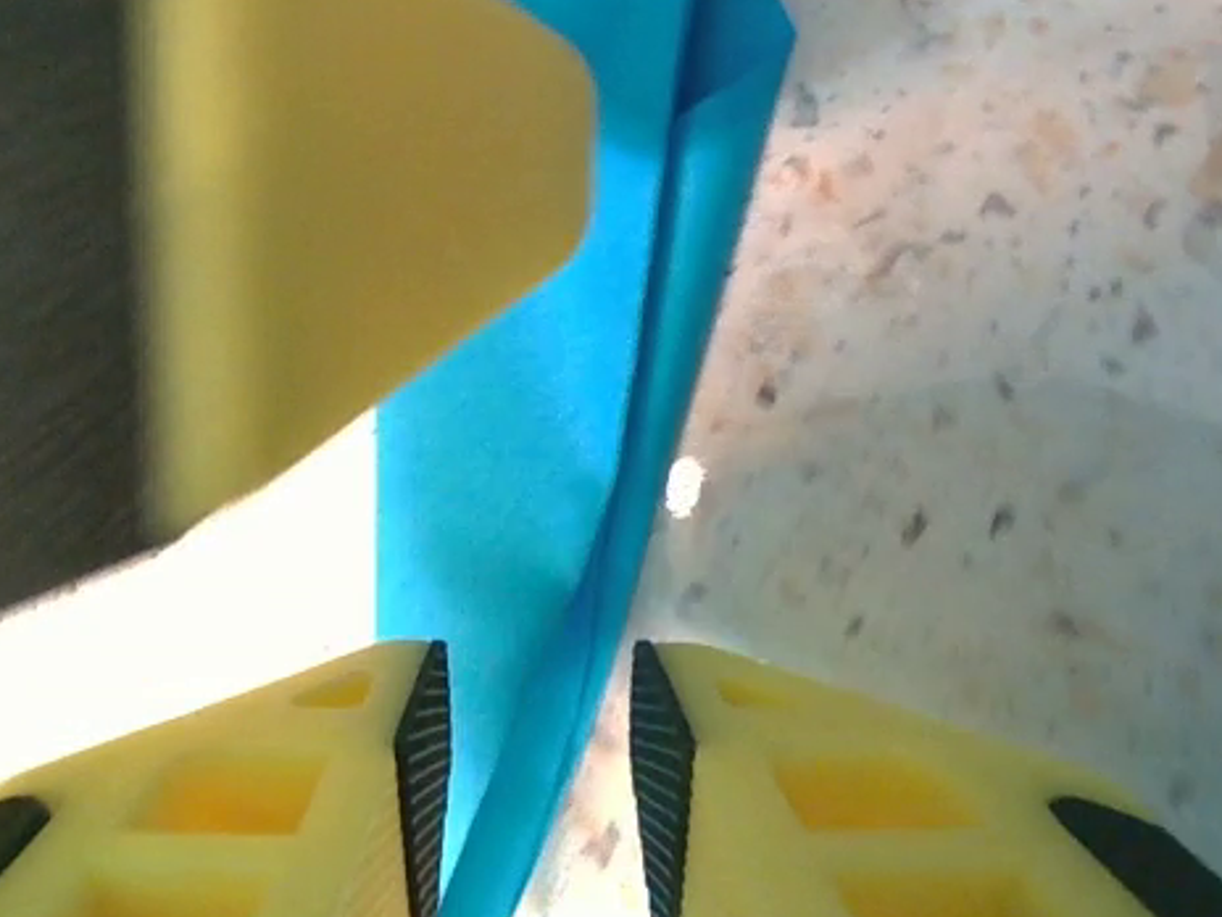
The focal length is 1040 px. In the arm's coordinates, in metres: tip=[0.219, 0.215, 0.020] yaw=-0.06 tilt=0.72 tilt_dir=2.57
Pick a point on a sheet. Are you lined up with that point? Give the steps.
Sheet: at (633, 9)
Going straight down, the gripper lands at: (631, 631)
Error right in the image ≈ 0.001 m
Error up in the image ≈ 0.060 m
Image right, in the arm's axes = (cos(yaw), sin(yaw)) = (cos(-0.06), sin(-0.06)) = (0.998, -0.060)
Image up, in the arm's axes = (-sin(yaw), cos(yaw)) = (0.060, 0.998)
Move = error right × image right + error up × image up = 0.001 × (0.998, -0.060) + 0.060 × (0.060, 0.998) = (0.005, 0.060) m
Target = tip + move = (0.219, 0.215) + (0.005, 0.060) = (0.224, 0.275) m
Distance to move = √(0.005² + 0.060²) = 0.060 m
Lined up (within 0.02 m)? 0.060 ≥ 0.02, so no
